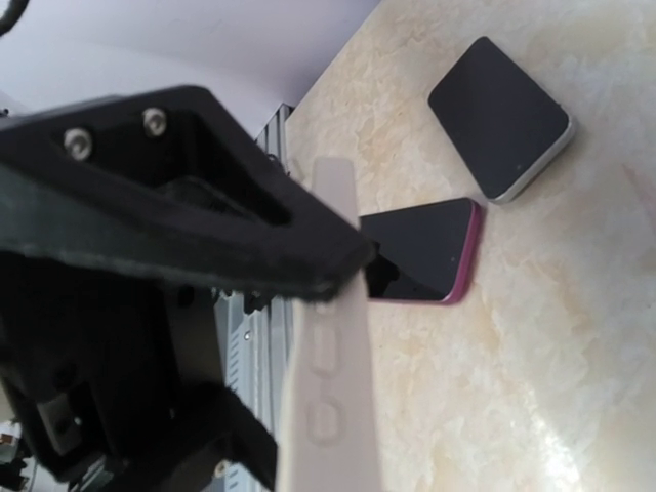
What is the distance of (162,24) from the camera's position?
2.008 ft

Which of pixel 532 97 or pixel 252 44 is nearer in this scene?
pixel 532 97

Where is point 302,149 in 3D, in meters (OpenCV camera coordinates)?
(-0.024, -0.114, 0.607)

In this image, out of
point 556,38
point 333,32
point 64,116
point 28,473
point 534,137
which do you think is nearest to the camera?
point 64,116

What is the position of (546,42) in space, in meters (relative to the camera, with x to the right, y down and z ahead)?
(0.152, -0.138, 0.325)

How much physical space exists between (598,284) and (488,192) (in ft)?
0.310

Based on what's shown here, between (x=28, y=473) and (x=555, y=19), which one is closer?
(x=555, y=19)

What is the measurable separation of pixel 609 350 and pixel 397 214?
0.197 m

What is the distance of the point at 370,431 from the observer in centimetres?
6.2

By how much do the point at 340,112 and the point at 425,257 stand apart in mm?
270

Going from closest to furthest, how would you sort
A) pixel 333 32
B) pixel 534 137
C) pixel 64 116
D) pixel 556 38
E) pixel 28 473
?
pixel 64 116 < pixel 534 137 < pixel 556 38 < pixel 333 32 < pixel 28 473

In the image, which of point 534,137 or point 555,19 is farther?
point 555,19

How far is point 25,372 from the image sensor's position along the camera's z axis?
0.114 metres

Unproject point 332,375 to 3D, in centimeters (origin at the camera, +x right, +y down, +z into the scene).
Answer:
(0.1, 1.8, 7.0)

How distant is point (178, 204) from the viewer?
0.091 metres

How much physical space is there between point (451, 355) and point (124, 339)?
210mm

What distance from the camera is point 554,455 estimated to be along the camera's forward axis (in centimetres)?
22.3

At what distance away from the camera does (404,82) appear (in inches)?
18.33

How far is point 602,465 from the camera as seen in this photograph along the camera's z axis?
0.202 meters

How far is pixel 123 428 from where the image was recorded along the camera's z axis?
5.98 inches

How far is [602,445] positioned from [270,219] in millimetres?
192

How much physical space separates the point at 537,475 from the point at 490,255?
130 millimetres

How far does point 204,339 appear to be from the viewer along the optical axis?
6.65 inches
